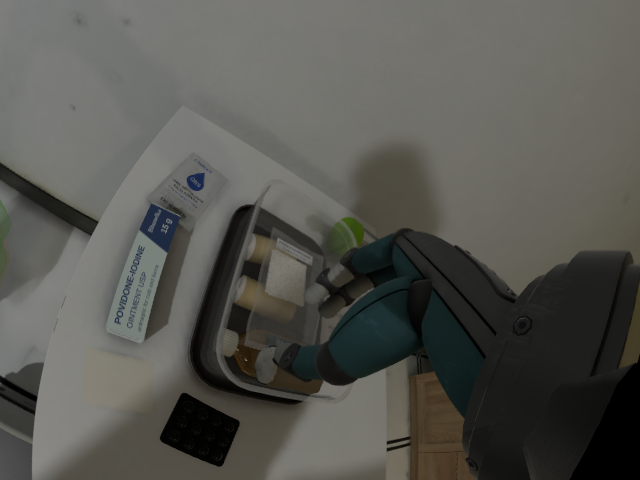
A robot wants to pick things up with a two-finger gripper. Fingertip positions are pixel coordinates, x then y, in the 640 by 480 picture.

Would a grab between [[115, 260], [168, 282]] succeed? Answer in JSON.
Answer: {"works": true}

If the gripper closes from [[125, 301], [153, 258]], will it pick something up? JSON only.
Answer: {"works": false, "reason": "too_narrow"}

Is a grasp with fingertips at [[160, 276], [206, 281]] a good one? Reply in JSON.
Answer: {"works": false, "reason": "finger_hits_object"}

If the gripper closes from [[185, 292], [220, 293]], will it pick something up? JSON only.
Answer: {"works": true}

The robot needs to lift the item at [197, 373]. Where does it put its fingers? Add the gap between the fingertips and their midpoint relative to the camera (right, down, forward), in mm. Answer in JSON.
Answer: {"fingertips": [[192, 281], [220, 287]], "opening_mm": 30, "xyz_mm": [-110, 43, 241]}

